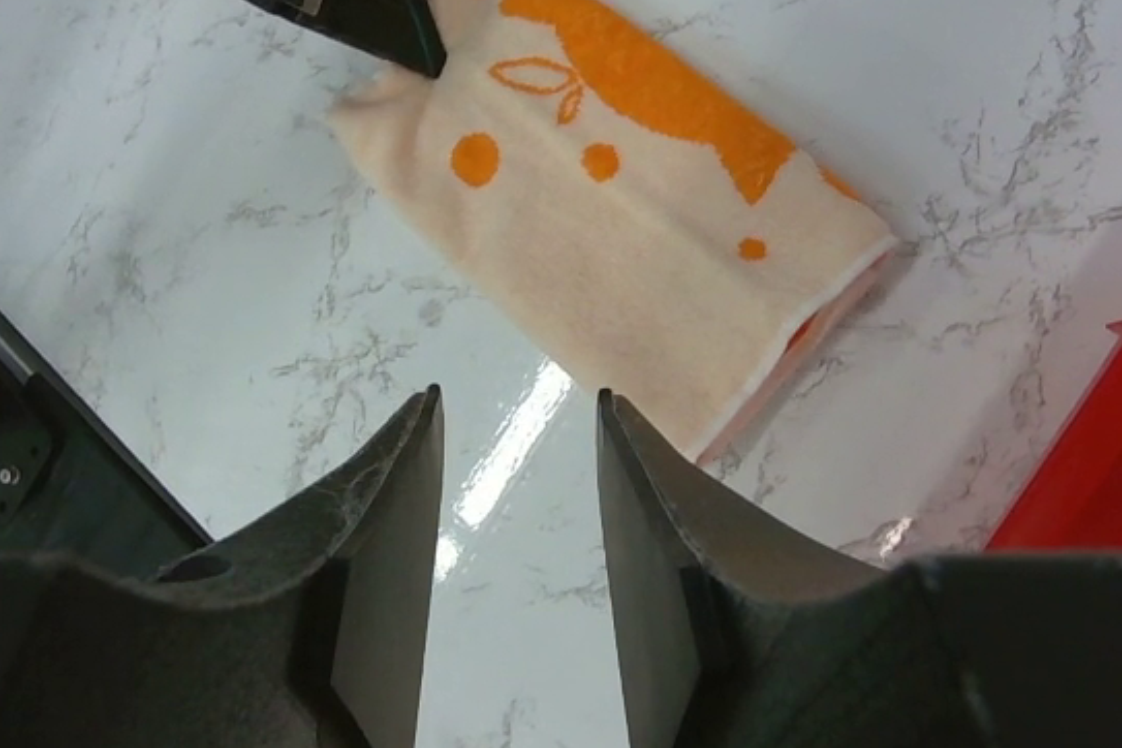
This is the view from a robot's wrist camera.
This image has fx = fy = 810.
[request] Camera-to-red tray range? (Unit: m)
[reply] about 0.277 m
[request] Check whether the cream towel measures more than 0.06 m from side to side. Reply YES or NO.
[reply] YES
[request] Quick one: depth of the cream towel? (Unit: m)
[reply] about 0.332 m
